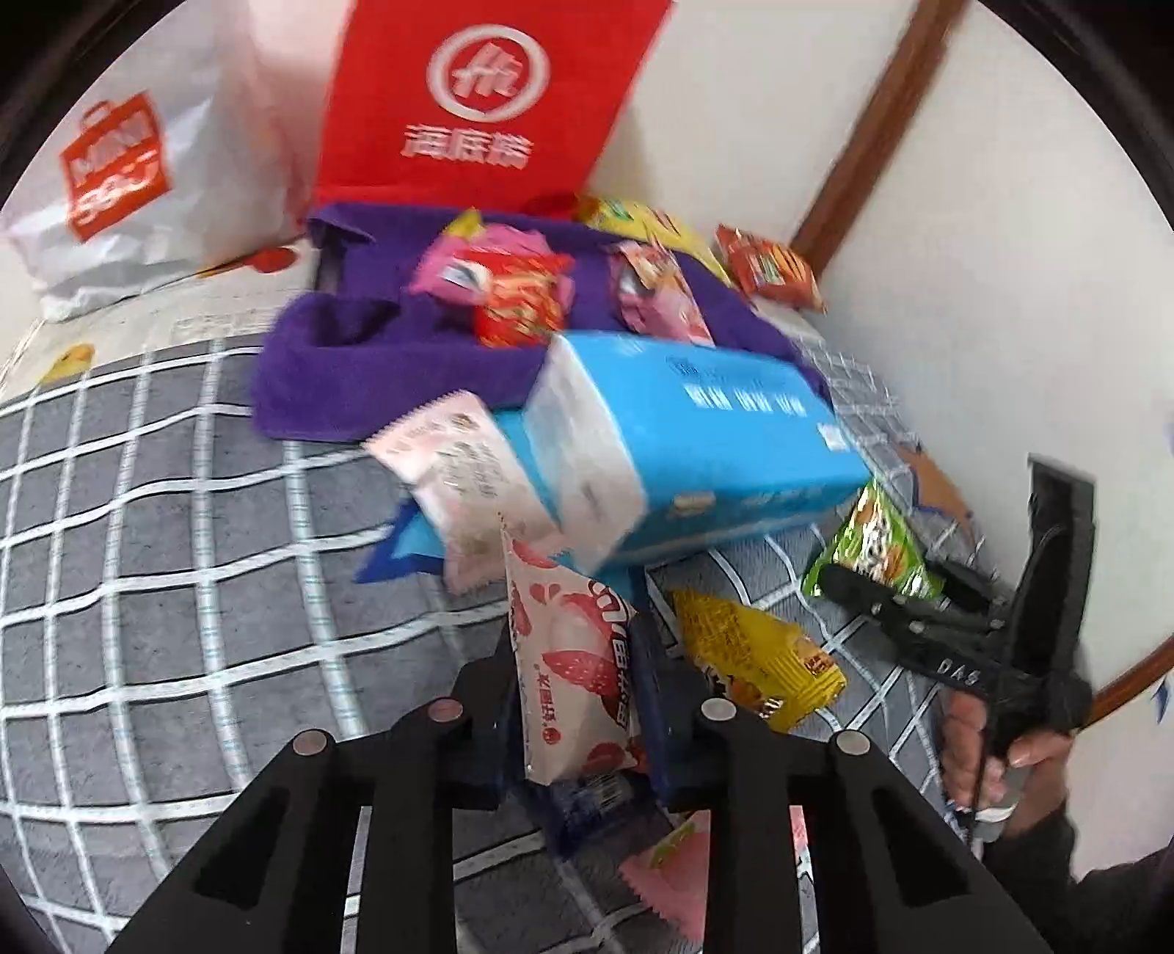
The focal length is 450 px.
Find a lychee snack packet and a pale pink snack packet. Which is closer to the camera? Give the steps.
Lychee snack packet: pixel (580, 654), depth ≈ 10.4 cm
Pale pink snack packet: pixel (454, 459), depth ≈ 15.6 cm
Comparison: 10.4 < 15.6
Closer: lychee snack packet
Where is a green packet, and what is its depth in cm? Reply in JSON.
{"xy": [874, 544], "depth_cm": 20.6}
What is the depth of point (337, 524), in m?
0.15
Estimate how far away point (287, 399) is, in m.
0.15
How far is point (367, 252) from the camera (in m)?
0.24
